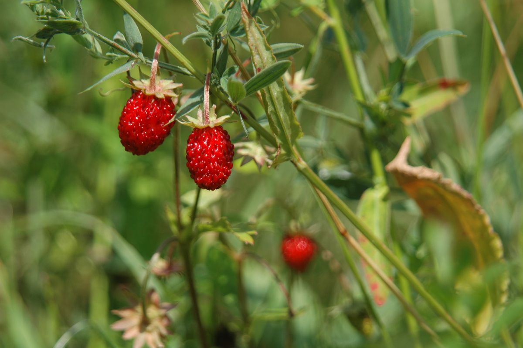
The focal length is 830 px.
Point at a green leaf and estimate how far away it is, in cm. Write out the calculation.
Position in the image: (379, 227)
Edges: (374, 186), (378, 305)
Size in the image = sqrt((378 - 374)^2 + (305 - 186)^2) = 119 px
Physical size ≈ 2.8 cm
Distance = focal length * physical size / size in the image = 830 * 2.8 / 119 = 19.5 cm
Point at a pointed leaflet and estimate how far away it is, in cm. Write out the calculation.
Position in the image: (460, 222)
Edges: (404, 142), (504, 299)
Size in the image = sqrt((504 - 404)^2 + (299 - 142)^2) = 186 px
Physical size ≈ 4.4 cm
Distance = focal length * physical size / size in the image = 830 * 4.4 / 186 = 19.6 cm
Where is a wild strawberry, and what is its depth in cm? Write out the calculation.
Position in the image: (209, 147)
Edges: (208, 75), (211, 189)
Size in the image = sqrt((211 - 208)^2 + (189 - 75)^2) = 114 px
Physical size ≈ 2.3 cm
Distance = focal length * physical size / size in the image = 830 * 2.3 / 114 = 16.7 cm
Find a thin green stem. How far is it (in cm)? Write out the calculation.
Position in the image: (483, 107)
Edges: (477, 199), (486, 20)
Size in the image = sqrt((486 - 477)^2 + (199 - 20)^2) = 179 px
Physical size ≈ 4.5 cm
Distance = focal length * physical size / size in the image = 830 * 4.5 / 179 = 20.9 cm
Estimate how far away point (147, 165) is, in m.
0.28
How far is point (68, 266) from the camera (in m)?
0.28
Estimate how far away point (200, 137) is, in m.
0.17
